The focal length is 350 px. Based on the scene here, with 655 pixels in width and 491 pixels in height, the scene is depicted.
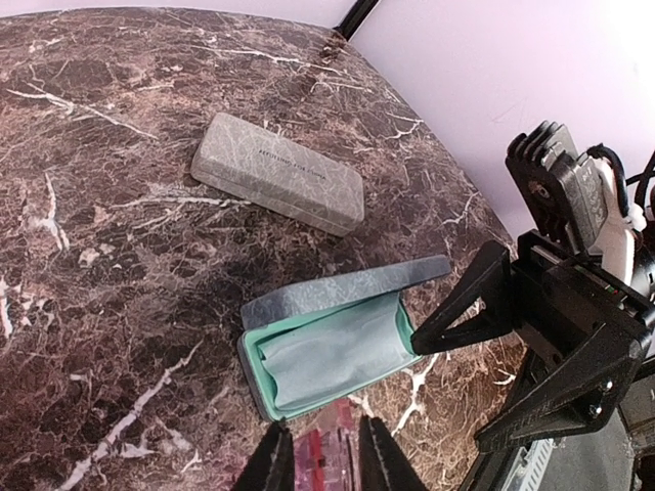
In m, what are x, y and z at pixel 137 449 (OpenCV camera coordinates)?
(-0.107, 0.119, 0.163)

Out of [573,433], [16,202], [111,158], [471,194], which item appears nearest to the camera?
[573,433]

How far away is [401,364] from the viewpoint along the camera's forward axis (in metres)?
0.279

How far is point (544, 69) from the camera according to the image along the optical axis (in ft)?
1.632

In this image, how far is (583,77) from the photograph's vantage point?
1.480 ft

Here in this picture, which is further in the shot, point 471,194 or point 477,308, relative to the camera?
point 471,194

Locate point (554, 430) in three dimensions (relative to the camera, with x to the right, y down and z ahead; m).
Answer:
(0.112, 0.087, 0.125)

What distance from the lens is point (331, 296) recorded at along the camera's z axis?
0.189 metres

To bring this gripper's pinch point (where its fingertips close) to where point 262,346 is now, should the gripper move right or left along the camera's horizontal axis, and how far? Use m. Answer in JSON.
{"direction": "left", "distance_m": 0.040}

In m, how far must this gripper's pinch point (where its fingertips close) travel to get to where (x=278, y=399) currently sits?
0.133

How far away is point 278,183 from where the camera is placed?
287 mm

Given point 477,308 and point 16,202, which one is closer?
point 16,202

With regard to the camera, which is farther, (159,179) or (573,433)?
(159,179)

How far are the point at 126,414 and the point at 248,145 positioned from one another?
228 mm

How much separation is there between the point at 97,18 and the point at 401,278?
473 mm

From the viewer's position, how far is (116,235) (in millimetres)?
224

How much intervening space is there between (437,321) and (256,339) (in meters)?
0.118

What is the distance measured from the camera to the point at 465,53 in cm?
59.3

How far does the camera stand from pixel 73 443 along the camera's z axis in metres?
0.144

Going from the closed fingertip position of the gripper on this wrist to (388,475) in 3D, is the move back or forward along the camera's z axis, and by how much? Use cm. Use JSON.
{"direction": "back", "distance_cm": 3.1}

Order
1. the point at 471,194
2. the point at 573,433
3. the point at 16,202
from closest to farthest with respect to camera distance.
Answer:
the point at 573,433 < the point at 16,202 < the point at 471,194

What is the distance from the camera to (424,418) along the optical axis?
0.281 metres

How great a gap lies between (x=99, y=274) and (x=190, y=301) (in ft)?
0.221

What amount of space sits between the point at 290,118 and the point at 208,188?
0.168m

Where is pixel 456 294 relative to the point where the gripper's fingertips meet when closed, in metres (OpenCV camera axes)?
(0.076, -0.027, 0.095)

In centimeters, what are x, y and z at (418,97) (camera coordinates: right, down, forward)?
(21.5, -32.4, 69.8)

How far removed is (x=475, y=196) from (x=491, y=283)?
440mm
